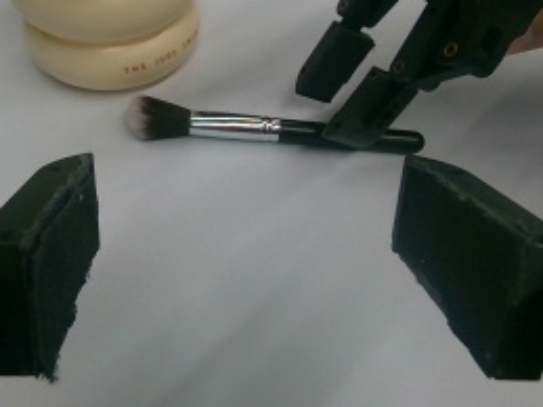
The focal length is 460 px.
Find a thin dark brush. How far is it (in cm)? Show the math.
Position in the image: (156, 118)
Edges: (128, 118), (189, 118)
Size in pixels = 189 - 128 = 61 px
Real size: about 3.2 cm
Depth = focal length * real size / size in pixels = 460 * 3.2 / 61 = 24.1 cm
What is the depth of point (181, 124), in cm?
23.2
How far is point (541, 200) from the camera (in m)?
0.22
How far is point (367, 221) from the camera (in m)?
0.21
